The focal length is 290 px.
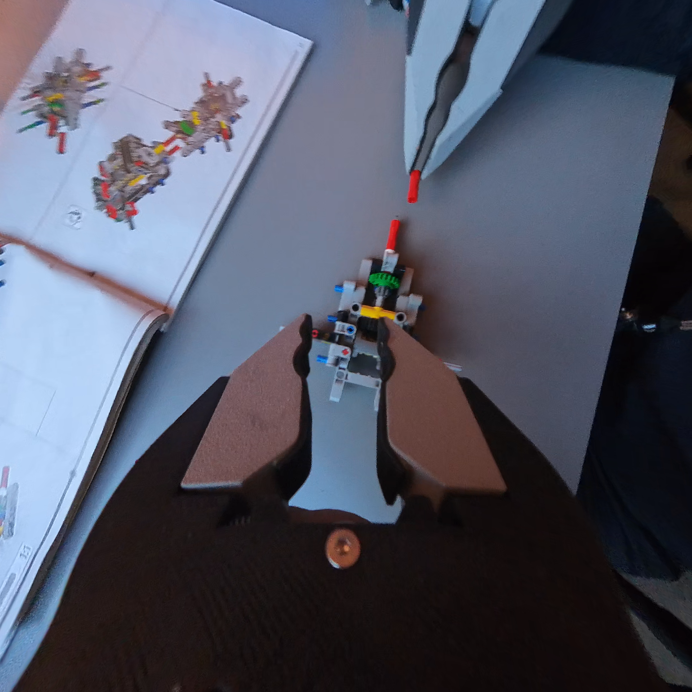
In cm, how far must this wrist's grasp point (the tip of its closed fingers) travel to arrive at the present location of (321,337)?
6.1

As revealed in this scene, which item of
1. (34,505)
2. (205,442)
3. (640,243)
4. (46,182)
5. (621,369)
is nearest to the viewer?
(205,442)

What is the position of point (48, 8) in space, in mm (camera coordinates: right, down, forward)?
(-250, -283, 244)

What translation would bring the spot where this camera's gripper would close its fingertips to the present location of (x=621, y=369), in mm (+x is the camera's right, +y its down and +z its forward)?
(263, 37, 124)

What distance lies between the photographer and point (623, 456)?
27.6cm

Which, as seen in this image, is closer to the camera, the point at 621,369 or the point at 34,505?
the point at 34,505

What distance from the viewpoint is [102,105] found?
234 millimetres

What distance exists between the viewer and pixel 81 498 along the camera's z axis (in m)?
0.206

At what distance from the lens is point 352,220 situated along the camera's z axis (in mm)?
236

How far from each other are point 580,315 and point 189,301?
0.311m

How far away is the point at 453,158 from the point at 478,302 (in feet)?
0.408

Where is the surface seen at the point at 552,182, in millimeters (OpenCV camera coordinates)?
(173, -137, 243)

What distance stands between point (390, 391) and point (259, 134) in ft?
0.828

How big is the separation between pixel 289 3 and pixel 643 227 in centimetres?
42.6

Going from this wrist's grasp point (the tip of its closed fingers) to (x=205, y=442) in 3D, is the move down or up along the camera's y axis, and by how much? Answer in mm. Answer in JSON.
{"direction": "down", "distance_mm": 39}

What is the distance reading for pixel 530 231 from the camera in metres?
0.239

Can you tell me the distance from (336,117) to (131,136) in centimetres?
16.5

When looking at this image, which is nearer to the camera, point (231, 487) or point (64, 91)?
point (231, 487)

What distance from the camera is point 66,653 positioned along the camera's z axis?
0.042m

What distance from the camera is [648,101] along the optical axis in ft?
0.826

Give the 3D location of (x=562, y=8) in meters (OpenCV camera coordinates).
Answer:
(0.117, -0.183, 0.157)

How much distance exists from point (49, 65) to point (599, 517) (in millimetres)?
664

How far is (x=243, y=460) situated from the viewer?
2.69 inches

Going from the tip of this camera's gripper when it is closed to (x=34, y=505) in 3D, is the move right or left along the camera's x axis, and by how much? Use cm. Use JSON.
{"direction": "left", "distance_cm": 21.5}

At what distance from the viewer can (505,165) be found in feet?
0.799

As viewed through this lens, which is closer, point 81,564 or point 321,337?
point 81,564

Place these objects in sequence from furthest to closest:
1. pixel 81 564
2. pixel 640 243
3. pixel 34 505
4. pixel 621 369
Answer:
pixel 640 243
pixel 621 369
pixel 34 505
pixel 81 564
